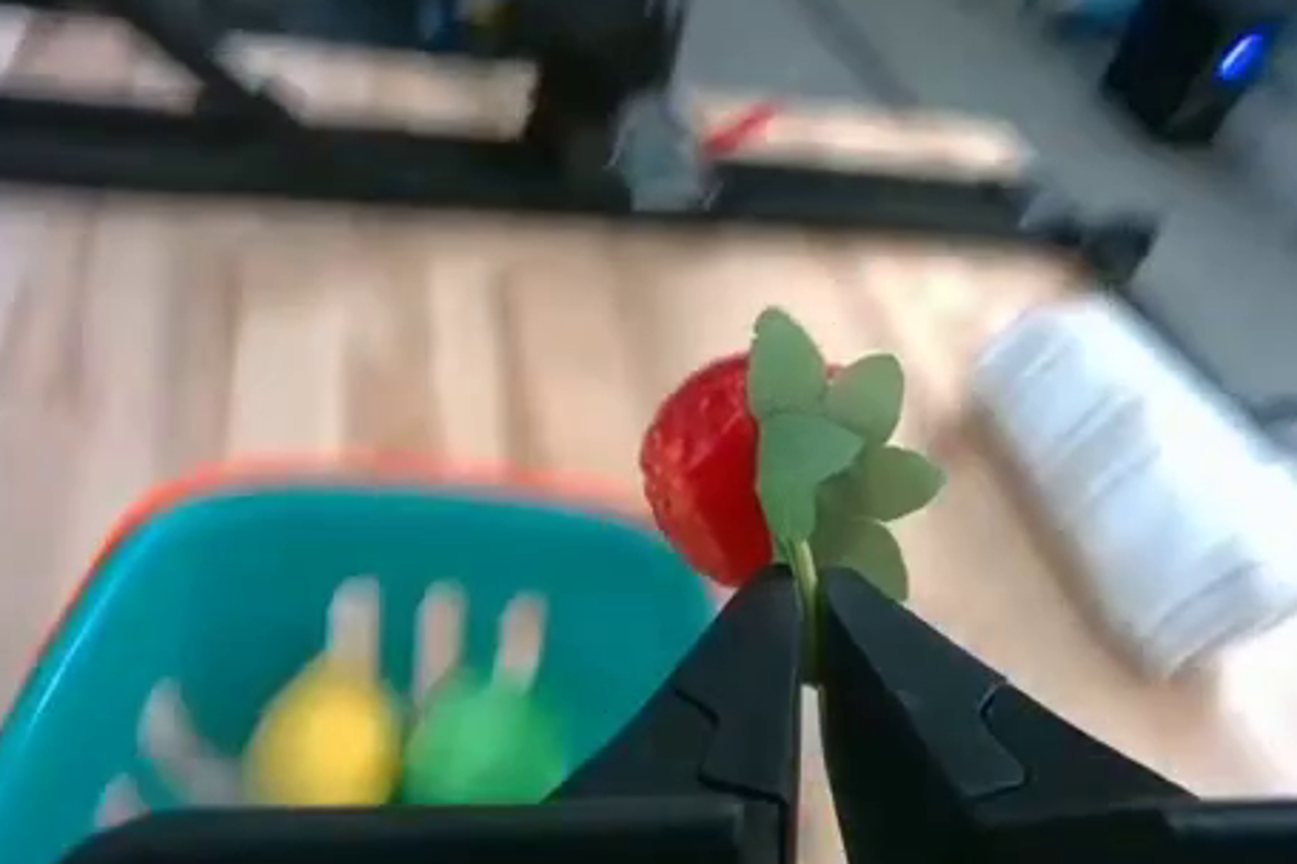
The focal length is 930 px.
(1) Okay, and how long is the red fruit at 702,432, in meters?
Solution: about 0.030 m
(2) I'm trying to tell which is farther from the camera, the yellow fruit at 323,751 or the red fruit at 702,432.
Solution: the yellow fruit
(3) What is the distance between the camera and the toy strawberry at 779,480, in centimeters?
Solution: about 11.9 cm
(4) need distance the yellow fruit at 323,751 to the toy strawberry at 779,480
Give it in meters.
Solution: about 0.212 m
